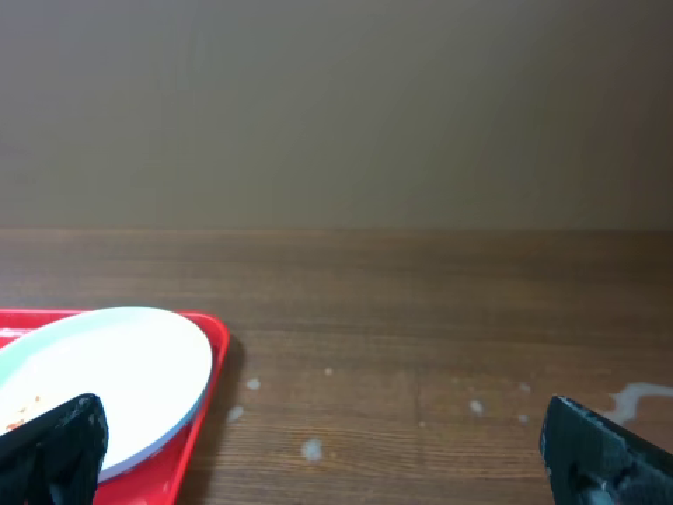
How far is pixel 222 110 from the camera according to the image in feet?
1.85

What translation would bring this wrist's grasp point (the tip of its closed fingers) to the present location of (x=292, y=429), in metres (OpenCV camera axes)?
(-0.029, 0.091, 0.227)

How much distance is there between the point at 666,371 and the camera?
0.38m

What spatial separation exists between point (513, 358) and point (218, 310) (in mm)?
280

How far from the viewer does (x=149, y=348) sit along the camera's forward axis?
0.39 m

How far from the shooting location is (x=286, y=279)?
1.672ft

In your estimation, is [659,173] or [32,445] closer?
[32,445]

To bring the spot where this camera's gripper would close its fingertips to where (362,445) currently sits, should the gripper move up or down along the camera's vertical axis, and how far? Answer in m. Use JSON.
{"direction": "down", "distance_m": 0.098}

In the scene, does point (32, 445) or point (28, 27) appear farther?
point (28, 27)

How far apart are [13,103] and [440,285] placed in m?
0.57

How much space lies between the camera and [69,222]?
2.074 feet

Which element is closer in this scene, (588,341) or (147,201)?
(588,341)

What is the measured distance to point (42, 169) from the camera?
598 millimetres

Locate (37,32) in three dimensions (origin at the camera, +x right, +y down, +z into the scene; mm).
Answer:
(-355, -261, 524)

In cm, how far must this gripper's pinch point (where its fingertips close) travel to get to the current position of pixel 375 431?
24.7

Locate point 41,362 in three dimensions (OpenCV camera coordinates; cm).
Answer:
(-24.8, 9.2, 37.2)

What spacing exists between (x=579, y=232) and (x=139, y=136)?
0.60 meters

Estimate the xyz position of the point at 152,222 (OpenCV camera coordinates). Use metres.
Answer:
(-0.259, -0.042, 0.631)

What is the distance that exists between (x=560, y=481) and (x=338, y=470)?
0.23 meters

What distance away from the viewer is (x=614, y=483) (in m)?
0.07

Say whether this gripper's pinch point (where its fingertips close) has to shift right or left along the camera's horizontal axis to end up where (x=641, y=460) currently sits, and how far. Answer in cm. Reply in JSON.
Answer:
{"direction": "right", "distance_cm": 4.8}

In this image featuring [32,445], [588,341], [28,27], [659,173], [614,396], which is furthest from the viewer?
[659,173]

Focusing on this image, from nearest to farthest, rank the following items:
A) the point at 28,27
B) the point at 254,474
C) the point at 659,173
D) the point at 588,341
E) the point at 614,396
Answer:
the point at 254,474
the point at 614,396
the point at 588,341
the point at 28,27
the point at 659,173

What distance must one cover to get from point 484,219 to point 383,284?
209mm

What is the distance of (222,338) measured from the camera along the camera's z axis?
1.298 feet

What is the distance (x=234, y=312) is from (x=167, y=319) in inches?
2.77

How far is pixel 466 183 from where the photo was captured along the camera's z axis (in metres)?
0.60
